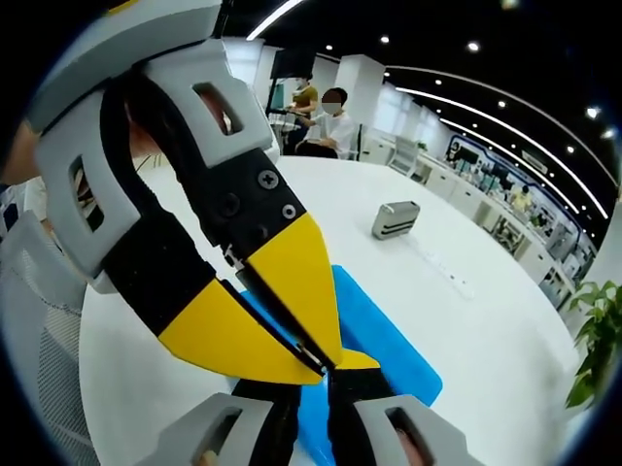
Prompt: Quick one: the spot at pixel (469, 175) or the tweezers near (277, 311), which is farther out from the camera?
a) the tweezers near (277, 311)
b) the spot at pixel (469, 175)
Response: b) the spot at pixel (469, 175)

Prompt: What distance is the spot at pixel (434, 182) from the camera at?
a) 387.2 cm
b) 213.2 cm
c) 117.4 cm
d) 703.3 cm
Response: b) 213.2 cm

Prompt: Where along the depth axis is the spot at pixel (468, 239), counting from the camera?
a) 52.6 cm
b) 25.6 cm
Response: a) 52.6 cm

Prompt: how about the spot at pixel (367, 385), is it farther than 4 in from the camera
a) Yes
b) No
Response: b) No

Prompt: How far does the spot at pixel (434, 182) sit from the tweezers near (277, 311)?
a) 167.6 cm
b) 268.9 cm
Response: b) 268.9 cm

